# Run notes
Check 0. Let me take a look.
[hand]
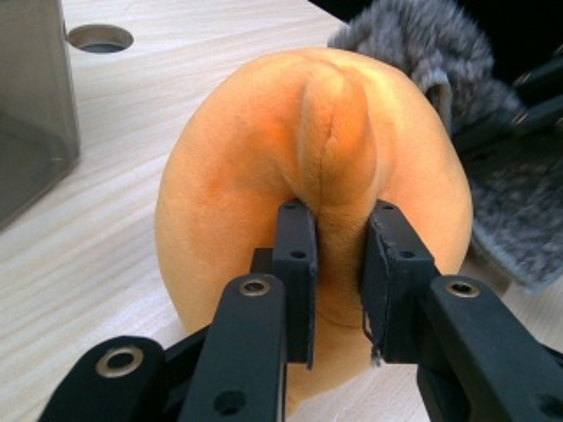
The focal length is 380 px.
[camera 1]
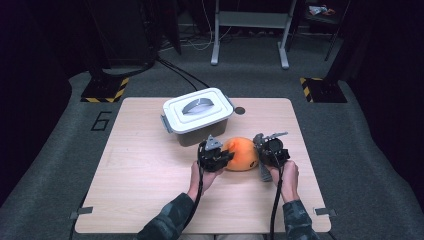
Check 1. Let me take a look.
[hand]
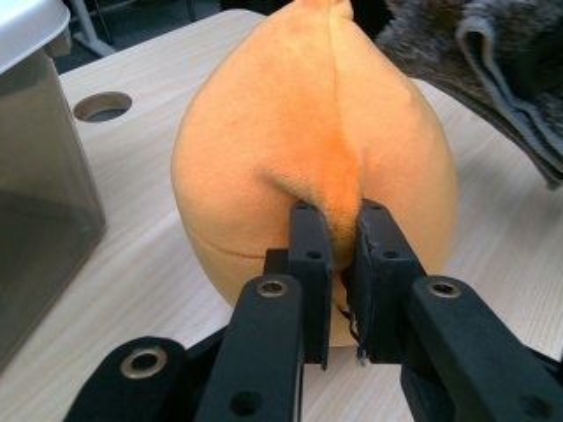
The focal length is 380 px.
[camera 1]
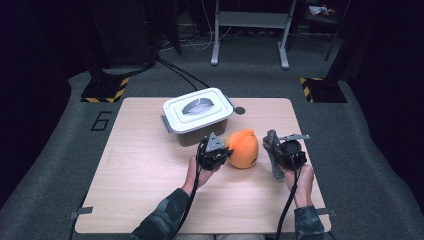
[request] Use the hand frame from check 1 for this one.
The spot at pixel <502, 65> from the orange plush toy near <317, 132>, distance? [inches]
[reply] ~5.0 inches
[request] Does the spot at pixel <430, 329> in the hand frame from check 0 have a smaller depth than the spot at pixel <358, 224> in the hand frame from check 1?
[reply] yes
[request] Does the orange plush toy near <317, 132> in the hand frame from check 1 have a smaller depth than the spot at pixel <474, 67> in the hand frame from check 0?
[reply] yes
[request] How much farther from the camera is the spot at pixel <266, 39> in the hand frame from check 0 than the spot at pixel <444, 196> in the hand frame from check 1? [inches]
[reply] 9.6 inches
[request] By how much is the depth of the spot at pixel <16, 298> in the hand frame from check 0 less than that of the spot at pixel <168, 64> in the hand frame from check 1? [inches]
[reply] 8.9 inches
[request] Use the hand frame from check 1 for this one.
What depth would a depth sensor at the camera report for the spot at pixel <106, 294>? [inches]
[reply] ~8.4 inches
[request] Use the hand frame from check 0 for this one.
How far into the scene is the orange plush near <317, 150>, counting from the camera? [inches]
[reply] ~3.4 inches
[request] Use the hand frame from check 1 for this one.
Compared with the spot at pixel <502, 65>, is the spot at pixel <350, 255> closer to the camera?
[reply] yes
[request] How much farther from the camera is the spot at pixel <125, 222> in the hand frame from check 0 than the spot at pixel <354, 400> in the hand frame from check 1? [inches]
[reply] 1.4 inches
